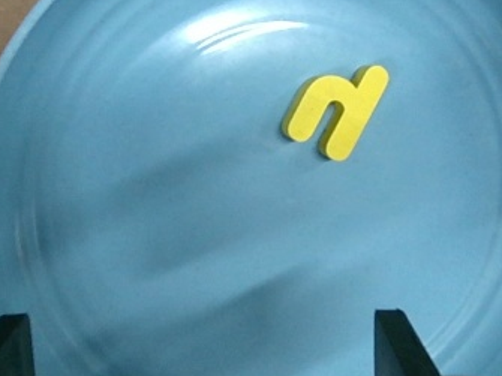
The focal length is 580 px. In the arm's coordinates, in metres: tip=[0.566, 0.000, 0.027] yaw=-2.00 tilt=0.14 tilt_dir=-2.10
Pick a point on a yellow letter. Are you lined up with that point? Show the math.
Yellow letter: pixel (342, 110)
Going straight down, the gripper lands at: (197, 278)
Offset right in the image ≈ 0.048 m
Offset up in the image ≈ 0.055 m
Image right, in the arm's axes = (cos(yaw), sin(yaw)) = (cos(-2.00), sin(-2.00)) = (-0.416, -0.909)
Image up, in the arm's axes = (-sin(yaw), cos(yaw)) = (0.909, -0.416)
Move = offset right × image right + offset up × image up = 0.048 × (-0.416, -0.909) + 0.055 × (0.909, -0.416) = (0.030, -0.067) m
New position = tip + move = (0.566, 0.000) + (0.030, -0.067) = (0.596, -0.067) m
Length of the move = √(0.030² + (-0.067)²) = 0.073 m
Lined up (within 0.02 m)? 0.073 ≥ 0.02, so no
